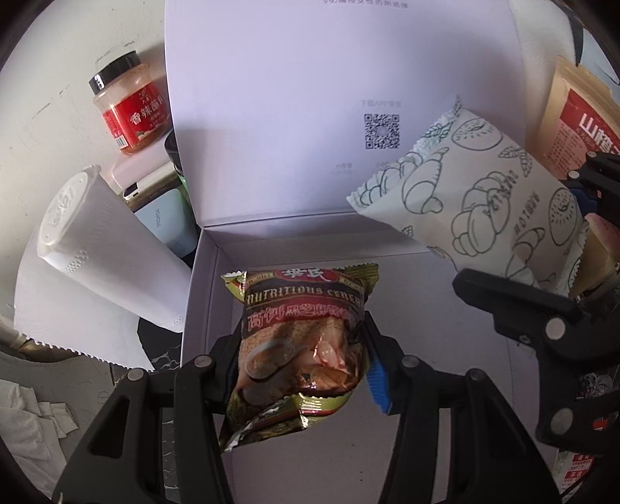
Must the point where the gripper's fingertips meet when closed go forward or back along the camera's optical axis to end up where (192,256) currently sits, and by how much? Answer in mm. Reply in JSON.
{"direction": "forward", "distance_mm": 60}

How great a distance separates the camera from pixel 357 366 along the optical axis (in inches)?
3.06

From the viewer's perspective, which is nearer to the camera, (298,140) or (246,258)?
(298,140)

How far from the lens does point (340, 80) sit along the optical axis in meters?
0.09

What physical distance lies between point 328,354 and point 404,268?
11.4 cm

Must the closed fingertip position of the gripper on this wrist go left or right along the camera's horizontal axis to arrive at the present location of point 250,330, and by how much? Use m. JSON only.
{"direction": "left", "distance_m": 0.020}

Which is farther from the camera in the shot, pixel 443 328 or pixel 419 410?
pixel 443 328

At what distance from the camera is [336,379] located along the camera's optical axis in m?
0.07

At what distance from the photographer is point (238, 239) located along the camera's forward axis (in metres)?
0.14

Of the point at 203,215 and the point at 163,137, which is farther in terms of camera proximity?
the point at 163,137

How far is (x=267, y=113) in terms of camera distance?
102 millimetres

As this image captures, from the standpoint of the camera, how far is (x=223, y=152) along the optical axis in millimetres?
112

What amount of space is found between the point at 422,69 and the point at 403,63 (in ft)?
0.03

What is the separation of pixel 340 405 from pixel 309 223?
0.10 metres

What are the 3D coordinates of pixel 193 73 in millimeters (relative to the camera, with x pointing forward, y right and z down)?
(88, -59, -92)

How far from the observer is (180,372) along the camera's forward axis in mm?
66

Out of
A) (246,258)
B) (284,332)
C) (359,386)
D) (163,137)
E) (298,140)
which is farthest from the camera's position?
(163,137)

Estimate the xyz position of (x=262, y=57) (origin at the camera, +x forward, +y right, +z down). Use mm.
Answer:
(86, -21, -93)

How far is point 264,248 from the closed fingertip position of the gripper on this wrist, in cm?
4.9

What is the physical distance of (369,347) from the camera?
0.09 metres

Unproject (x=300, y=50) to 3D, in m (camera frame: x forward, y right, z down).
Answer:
(0.084, -0.003, -0.095)

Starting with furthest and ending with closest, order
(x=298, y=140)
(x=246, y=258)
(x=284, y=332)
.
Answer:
(x=246, y=258) > (x=298, y=140) > (x=284, y=332)

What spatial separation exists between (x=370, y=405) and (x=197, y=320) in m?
0.12

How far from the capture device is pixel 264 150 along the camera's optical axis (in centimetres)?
11.2

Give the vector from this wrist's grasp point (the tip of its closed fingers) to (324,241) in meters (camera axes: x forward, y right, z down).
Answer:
(0.018, 0.011, -0.041)

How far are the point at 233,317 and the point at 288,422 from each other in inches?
3.82

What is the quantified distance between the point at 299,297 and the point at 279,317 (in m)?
0.01
